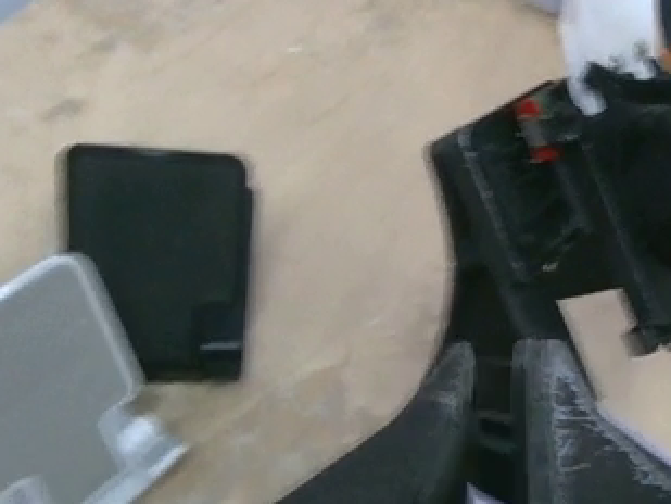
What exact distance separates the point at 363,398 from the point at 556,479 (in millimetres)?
341

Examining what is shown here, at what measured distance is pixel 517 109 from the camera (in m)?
0.29

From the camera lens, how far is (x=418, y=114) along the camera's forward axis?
21.90 inches

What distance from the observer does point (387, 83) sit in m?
0.57

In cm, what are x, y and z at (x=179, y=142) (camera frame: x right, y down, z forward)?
(-7.9, -5.9, 52.4)

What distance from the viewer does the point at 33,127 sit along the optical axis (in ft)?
1.72

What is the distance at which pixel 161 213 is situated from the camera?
386 mm

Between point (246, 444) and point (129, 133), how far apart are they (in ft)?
0.64

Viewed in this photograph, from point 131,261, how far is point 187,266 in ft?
0.07

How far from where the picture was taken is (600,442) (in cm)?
9.8

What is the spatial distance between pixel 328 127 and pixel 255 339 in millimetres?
150

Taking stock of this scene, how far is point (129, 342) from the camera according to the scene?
0.41 m

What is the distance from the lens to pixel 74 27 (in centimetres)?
57.8

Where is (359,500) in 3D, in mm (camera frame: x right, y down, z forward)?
(3, 22, 88)

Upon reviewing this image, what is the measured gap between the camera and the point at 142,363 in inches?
16.46

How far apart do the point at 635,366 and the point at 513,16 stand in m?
0.29

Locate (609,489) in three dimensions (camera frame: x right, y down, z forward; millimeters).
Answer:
(25, 22, 85)

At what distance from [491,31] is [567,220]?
356mm
